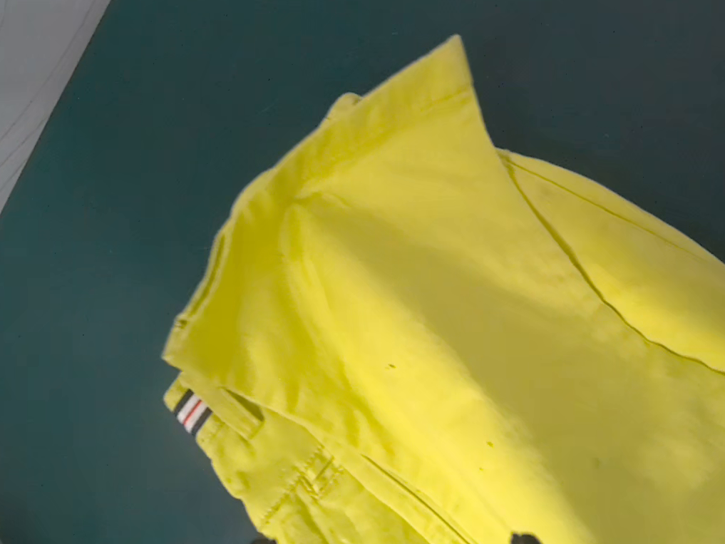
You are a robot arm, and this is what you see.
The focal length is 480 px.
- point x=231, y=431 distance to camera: 27 cm
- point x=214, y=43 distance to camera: 42 cm
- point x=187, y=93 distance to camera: 42 cm
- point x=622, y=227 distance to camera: 23 cm
